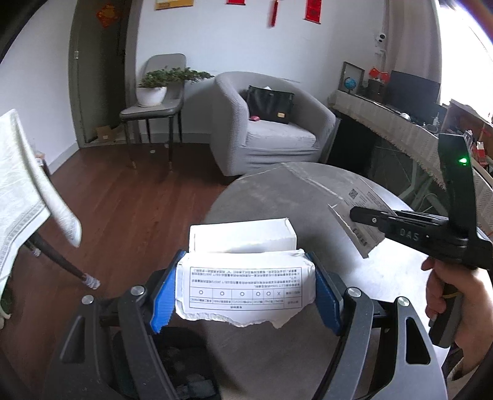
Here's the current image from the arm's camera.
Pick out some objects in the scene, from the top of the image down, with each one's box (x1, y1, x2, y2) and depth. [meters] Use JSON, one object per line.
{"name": "grey chair", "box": [120, 54, 186, 169], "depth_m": 1.047}
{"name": "picture frame", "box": [338, 62, 365, 94], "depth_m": 1.158}
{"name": "green potted plant", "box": [136, 67, 214, 107], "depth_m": 0.957}
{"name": "grey armchair", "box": [210, 72, 336, 176], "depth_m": 0.921}
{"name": "blue globe", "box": [344, 77, 357, 91], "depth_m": 1.183}
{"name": "black handbag", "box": [246, 86, 295, 124], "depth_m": 1.123}
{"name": "torn cardboard piece", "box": [328, 178, 395, 258], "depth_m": 0.201}
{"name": "torn cardboard piece", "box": [175, 250, 316, 328], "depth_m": 0.088}

